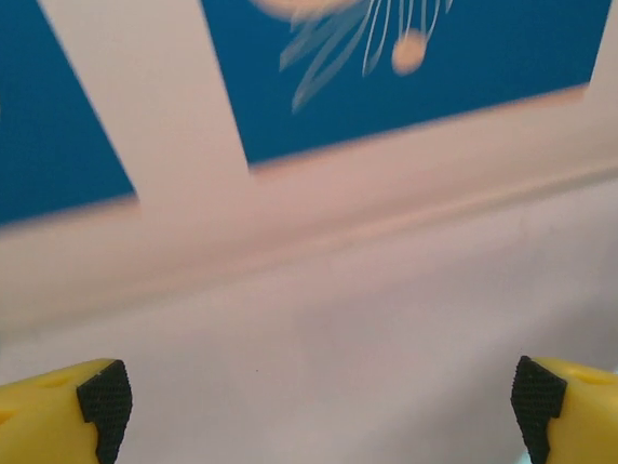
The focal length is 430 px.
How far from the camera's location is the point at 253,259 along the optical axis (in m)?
0.55

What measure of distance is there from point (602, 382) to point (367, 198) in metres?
0.47

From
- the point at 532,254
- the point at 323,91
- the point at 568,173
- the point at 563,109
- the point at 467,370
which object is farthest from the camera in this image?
the point at 568,173

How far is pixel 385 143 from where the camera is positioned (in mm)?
495

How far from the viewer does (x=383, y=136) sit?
0.49 meters

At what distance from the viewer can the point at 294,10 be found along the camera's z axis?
0.39m

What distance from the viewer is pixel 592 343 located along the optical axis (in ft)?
1.28

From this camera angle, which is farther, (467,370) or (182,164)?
(182,164)

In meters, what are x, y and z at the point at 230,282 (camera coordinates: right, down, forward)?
(-0.096, 0.062, 0.527)

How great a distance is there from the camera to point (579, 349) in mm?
387

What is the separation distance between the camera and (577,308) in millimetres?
419

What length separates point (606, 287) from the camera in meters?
0.43

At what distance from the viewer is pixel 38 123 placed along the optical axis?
1.314ft

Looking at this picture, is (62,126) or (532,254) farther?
(532,254)

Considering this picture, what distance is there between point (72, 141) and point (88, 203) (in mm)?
75

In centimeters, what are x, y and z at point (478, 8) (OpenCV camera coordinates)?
(17.1, -22.7, 41.9)

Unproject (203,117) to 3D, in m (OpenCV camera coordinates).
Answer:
(-0.107, -0.117, 0.430)

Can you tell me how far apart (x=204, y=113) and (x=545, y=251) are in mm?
406

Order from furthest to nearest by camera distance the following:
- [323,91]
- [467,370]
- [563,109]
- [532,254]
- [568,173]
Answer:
[568,173]
[563,109]
[532,254]
[323,91]
[467,370]

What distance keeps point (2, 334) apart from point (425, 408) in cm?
50.3

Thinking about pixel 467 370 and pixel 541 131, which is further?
pixel 541 131

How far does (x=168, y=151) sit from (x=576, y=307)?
446 mm

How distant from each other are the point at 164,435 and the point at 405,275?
295 mm
